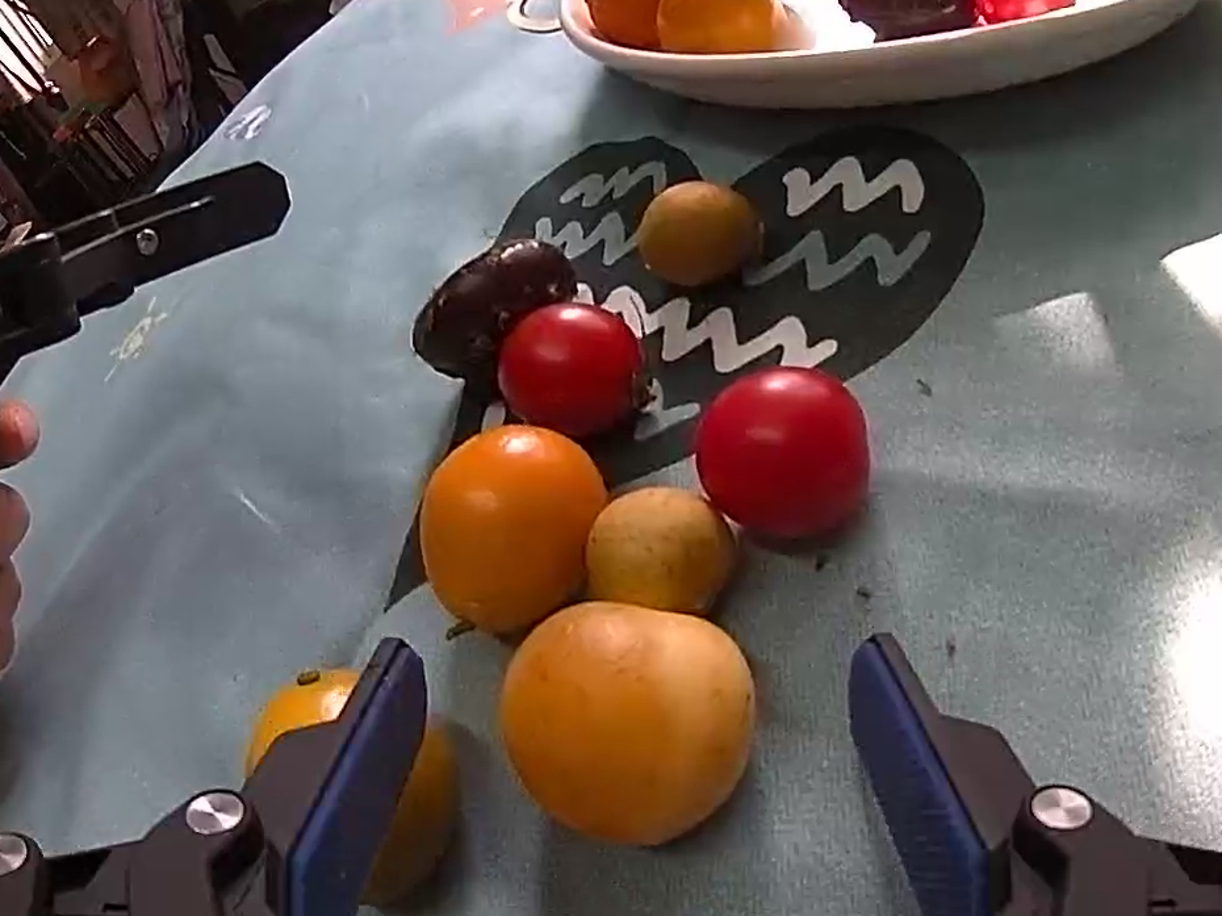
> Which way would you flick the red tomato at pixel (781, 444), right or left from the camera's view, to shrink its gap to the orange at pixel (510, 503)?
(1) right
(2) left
(2) left
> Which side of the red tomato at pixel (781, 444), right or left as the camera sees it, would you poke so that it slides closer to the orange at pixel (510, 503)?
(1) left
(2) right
(2) right
